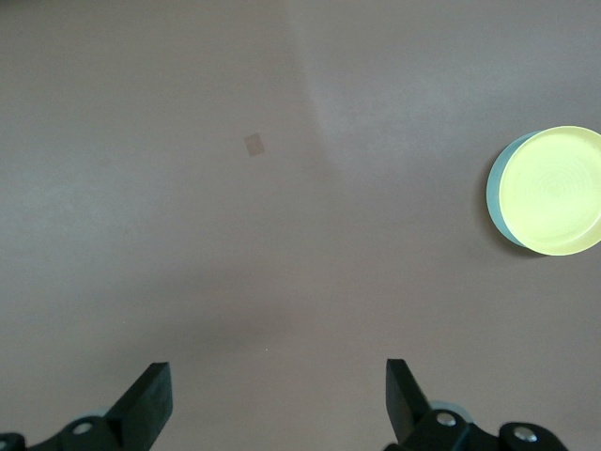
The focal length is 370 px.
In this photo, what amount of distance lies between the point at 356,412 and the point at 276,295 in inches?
9.15

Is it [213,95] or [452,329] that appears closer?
[213,95]

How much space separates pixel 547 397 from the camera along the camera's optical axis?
1.924ft

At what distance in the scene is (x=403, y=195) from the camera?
55.2 cm

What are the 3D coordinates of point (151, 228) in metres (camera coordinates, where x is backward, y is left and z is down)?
(-0.554, 0.232, -0.001)

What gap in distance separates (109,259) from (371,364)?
44.1 centimetres

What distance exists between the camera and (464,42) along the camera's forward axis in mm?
529

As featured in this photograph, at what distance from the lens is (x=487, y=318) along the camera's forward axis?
0.57 metres

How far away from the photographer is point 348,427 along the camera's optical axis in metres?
0.59

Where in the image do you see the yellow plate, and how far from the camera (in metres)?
(551, 190), 0.548 metres

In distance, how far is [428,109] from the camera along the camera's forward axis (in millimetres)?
538

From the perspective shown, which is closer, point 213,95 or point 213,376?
point 213,95

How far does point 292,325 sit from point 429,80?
0.42 metres

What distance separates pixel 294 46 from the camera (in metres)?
0.53

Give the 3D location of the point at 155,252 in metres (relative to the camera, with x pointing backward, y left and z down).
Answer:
(-0.557, 0.227, 0.035)

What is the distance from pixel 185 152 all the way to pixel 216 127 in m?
0.06

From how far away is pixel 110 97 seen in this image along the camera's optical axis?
53.4 cm

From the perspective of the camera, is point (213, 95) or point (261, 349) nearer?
point (213, 95)
